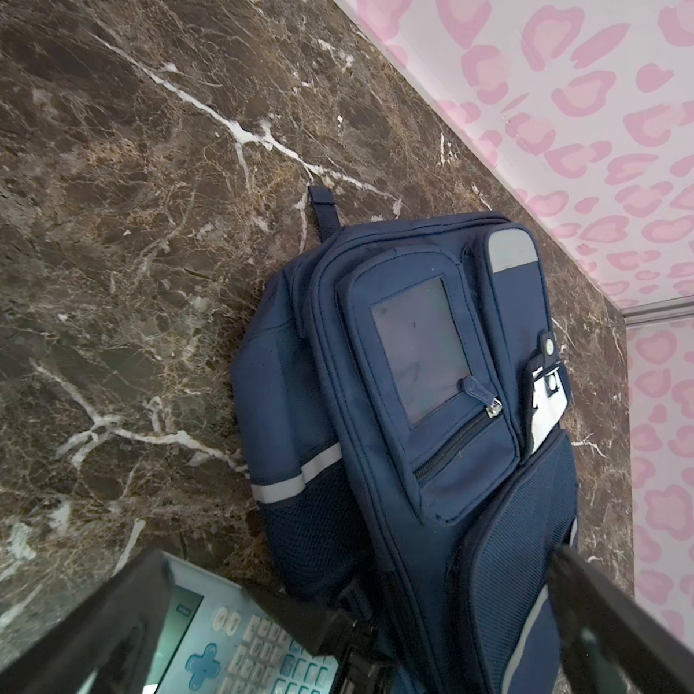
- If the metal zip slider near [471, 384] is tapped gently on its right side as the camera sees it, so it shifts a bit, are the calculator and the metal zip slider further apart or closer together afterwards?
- Closer together.
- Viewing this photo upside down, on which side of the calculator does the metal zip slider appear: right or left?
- Left.
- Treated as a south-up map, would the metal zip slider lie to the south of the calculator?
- Yes.
